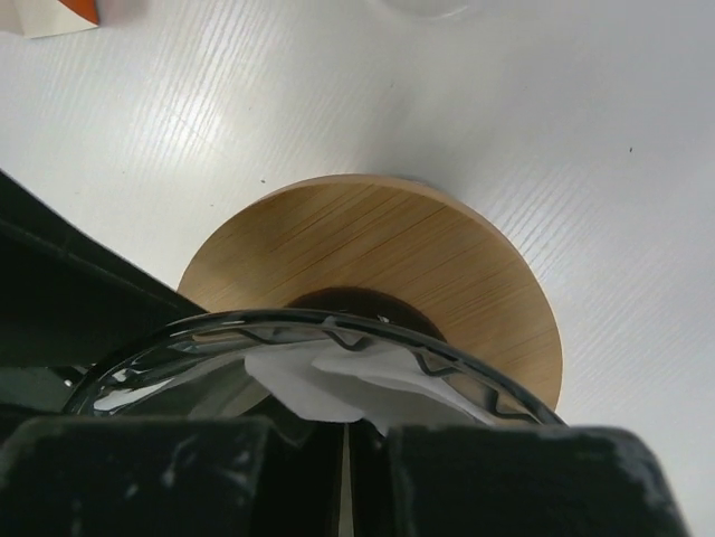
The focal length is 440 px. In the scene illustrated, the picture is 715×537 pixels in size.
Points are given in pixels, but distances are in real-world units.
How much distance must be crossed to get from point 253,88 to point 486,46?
0.426 ft

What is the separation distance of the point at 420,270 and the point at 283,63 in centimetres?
18.5

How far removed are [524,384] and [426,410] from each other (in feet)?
0.18

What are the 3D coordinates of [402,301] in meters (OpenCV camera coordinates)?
(0.012, 0.008, 0.116)

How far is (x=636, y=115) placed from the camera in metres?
0.22

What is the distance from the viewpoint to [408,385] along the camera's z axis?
0.291ft

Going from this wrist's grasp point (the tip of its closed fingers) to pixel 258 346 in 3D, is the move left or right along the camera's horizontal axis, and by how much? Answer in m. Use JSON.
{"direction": "left", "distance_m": 0.017}

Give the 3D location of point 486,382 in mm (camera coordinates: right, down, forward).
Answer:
(26, 22, 89)

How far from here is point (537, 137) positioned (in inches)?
9.13

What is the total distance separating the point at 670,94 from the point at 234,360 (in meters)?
0.24

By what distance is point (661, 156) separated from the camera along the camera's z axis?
8.82 inches

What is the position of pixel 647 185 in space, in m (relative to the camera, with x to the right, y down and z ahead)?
(0.154, -0.046, 0.230)

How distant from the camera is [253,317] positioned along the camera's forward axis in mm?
88

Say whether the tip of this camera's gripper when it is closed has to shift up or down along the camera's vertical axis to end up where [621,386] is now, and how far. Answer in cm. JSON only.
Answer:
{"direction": "down", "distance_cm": 5.1}

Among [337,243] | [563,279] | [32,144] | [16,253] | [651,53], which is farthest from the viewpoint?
[32,144]

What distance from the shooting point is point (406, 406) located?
8.0 cm

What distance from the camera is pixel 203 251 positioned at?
0.12m

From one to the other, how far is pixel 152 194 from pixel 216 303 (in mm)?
197

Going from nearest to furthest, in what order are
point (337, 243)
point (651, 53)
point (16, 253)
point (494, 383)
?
point (16, 253) → point (494, 383) → point (337, 243) → point (651, 53)

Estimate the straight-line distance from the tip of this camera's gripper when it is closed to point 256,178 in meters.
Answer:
0.15

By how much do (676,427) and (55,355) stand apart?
332mm

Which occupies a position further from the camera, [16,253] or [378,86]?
[378,86]

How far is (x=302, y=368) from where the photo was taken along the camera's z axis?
0.09m

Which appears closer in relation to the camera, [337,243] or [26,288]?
[26,288]

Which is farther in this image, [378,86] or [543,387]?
[378,86]

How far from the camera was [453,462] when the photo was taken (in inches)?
1.26

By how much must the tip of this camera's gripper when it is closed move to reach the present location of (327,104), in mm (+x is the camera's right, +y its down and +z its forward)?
(-13, -115, 98)
